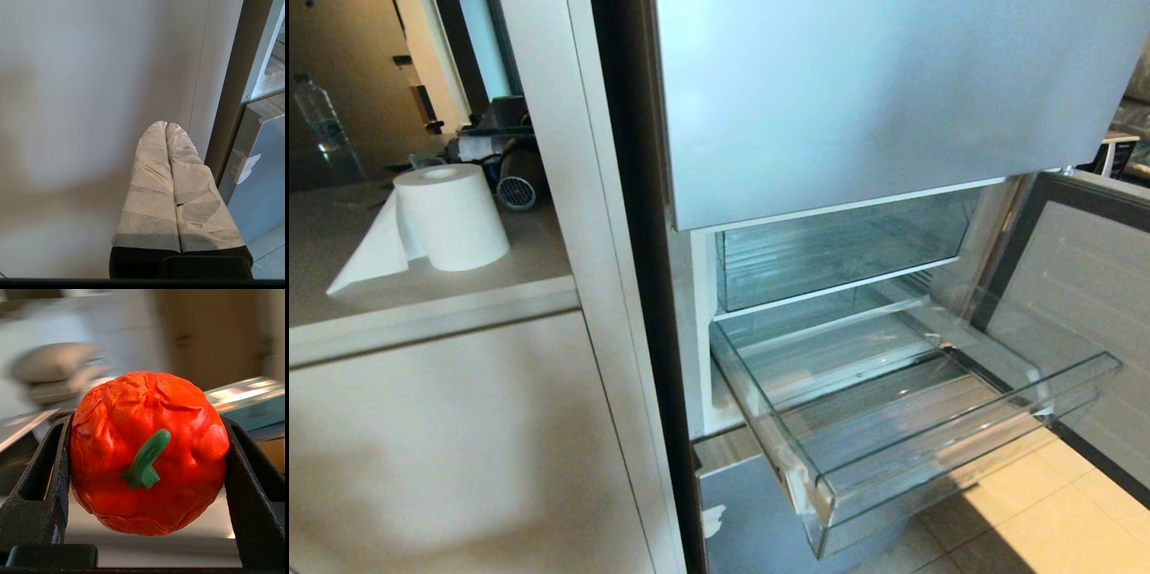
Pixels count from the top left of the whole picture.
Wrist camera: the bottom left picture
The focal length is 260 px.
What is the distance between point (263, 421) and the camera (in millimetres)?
731

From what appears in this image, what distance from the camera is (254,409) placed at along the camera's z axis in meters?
0.708

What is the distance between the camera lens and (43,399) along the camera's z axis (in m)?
1.536

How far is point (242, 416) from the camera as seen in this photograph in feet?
2.318

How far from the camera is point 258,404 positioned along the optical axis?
2.319 ft

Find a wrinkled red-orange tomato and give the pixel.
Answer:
(147, 451)

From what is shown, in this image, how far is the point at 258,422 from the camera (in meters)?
0.727
